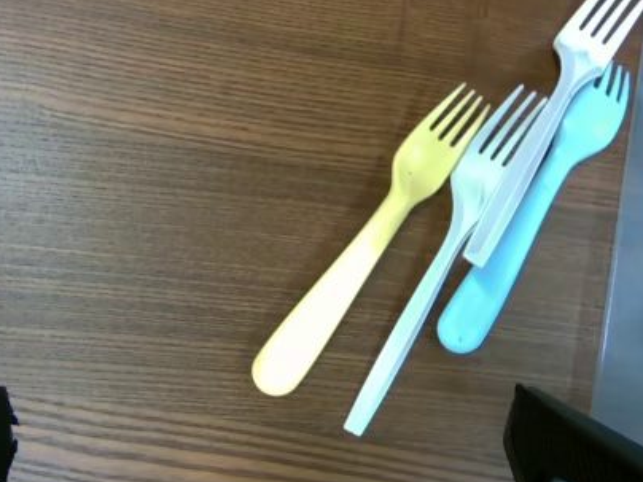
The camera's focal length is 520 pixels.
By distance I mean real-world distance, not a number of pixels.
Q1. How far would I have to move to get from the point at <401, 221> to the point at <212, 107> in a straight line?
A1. around 9.8 cm

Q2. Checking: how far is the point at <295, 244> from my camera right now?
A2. around 23.2 cm

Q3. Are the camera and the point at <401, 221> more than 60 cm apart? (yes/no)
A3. no

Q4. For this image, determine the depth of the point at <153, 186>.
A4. around 22.1 cm

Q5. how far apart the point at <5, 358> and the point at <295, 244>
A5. around 13.4 cm

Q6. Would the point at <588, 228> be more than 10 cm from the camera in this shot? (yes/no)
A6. yes

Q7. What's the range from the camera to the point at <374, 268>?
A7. around 23.8 cm

